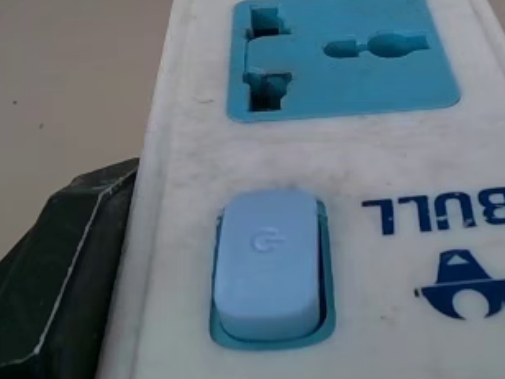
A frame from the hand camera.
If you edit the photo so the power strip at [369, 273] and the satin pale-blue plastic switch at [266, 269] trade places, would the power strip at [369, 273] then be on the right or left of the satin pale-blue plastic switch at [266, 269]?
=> left
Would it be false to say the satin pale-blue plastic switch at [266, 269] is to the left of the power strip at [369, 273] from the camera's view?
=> no
